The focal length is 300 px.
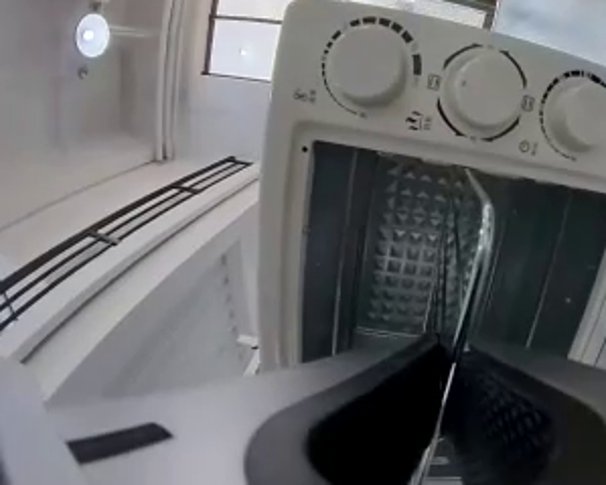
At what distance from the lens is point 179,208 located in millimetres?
2989

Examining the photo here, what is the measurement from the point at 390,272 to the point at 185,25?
5.696 metres

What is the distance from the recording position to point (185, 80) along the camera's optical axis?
4.936 meters

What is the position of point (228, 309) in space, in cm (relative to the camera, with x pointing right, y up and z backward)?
(-89.9, -78.3, -392.2)

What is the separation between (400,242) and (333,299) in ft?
0.712

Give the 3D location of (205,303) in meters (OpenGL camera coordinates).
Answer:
(-1.022, -0.628, -3.457)

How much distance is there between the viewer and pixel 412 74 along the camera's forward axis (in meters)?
0.138

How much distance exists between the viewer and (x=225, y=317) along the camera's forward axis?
389.2cm

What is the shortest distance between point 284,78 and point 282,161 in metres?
0.046

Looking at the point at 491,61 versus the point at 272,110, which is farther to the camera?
the point at 272,110

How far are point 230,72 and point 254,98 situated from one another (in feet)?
2.153

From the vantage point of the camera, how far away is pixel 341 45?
14.1 centimetres

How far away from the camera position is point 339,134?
6.52 inches

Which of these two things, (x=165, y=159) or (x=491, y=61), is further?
(x=165, y=159)

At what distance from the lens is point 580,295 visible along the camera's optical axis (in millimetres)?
172

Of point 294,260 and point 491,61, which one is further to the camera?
point 294,260

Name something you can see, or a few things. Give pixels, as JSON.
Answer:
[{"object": "rack", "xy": [487, 222]}]

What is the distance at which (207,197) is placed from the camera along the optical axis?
3233mm
